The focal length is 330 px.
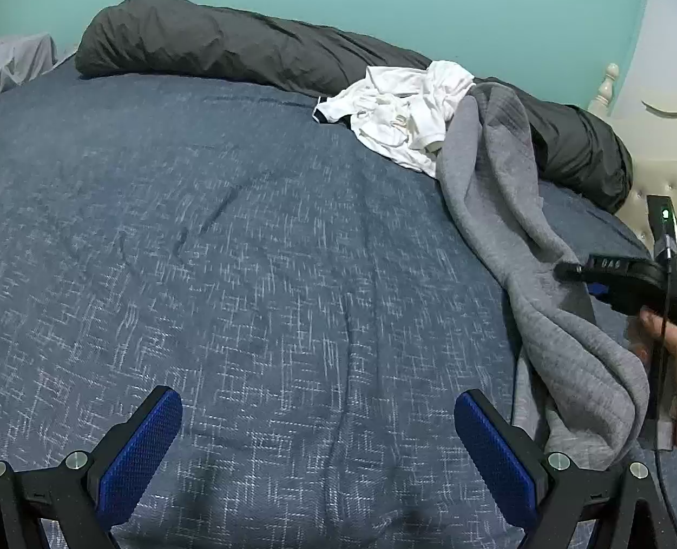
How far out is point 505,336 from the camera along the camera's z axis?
0.934 feet

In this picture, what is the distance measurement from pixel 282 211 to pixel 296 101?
0.451 metres

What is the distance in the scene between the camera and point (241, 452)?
0.152 m

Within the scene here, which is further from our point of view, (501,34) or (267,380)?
(501,34)

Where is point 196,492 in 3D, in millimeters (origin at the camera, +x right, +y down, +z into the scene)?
(-69, 108, 128)

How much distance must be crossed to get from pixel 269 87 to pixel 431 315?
0.664 m

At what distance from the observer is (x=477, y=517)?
15.4cm

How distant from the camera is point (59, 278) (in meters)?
0.182

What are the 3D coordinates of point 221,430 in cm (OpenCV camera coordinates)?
(-6.2, 8.3, 15.6)

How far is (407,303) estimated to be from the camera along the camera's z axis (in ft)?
0.907

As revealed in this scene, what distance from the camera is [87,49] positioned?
0.481 m

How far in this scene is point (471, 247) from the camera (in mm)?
388

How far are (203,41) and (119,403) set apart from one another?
761 mm

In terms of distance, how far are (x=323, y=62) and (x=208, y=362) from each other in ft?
2.448

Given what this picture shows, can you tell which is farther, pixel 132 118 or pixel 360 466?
pixel 132 118

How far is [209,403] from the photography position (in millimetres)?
166

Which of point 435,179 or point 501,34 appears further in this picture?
point 501,34

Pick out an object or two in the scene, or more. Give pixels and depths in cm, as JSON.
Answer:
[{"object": "dark rolled duvet", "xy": [229, 48], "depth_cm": 60.1}, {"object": "white garment", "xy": [398, 116], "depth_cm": 56.2}]
